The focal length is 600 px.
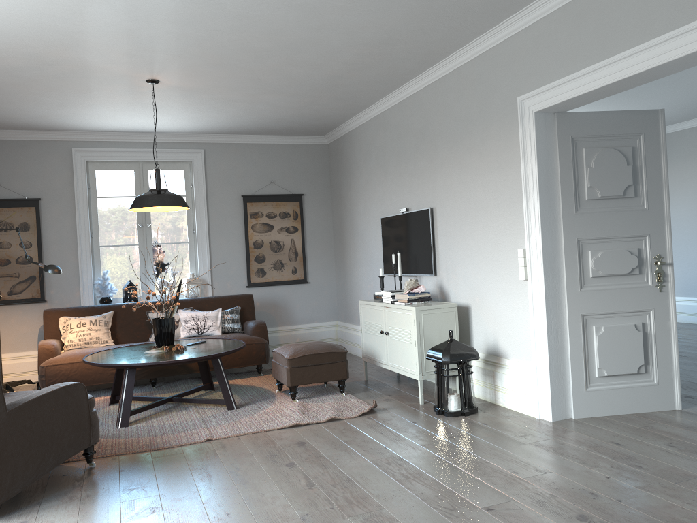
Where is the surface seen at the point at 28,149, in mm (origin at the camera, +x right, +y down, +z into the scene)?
(-3488, -1177, 6574)

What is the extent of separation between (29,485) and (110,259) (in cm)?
408

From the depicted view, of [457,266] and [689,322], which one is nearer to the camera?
[457,266]

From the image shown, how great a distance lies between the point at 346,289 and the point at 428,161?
8.39 feet

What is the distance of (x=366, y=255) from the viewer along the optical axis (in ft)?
22.5

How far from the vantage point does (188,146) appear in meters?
7.20

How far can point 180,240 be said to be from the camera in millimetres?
7182

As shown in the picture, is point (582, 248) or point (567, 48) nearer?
point (567, 48)

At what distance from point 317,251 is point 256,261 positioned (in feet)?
2.66

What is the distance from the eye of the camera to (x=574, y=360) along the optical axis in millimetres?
4062

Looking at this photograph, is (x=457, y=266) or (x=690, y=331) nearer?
(x=457, y=266)

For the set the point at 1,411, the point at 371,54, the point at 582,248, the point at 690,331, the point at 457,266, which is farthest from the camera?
the point at 690,331

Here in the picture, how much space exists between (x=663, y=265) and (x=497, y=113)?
156cm

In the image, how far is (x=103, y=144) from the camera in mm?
6850

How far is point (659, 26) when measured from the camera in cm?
310

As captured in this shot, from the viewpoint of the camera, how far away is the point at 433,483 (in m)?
3.07

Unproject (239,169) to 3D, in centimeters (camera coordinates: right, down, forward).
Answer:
(-133, -108, 741)

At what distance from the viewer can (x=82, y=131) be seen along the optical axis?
21.9 feet

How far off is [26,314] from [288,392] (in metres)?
3.25

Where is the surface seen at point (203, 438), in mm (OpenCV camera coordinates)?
(-973, 1219, 4059)

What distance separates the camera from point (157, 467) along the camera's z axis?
356 cm

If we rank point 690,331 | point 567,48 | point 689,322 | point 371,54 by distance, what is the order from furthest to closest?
point 689,322
point 690,331
point 371,54
point 567,48

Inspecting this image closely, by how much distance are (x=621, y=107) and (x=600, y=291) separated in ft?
12.8
